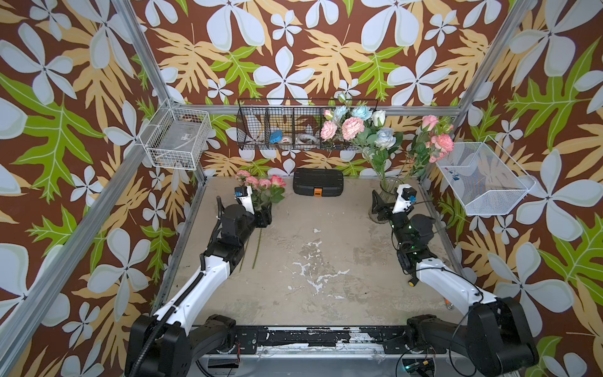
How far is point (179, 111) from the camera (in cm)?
92.5
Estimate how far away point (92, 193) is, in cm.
59.9
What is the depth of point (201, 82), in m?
0.884
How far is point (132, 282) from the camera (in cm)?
74.7
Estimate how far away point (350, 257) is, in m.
0.952
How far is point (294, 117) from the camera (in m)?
0.957
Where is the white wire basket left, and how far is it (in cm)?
(177, 138), 87.1 cm
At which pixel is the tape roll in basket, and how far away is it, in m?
(307, 138), 1.002 m
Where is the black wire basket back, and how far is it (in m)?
(267, 124), 0.986 m
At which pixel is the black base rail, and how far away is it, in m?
(243, 340), 0.752 m
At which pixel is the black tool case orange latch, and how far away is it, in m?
(308, 182), 1.146 m
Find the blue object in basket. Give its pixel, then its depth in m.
(275, 137), 0.971 m
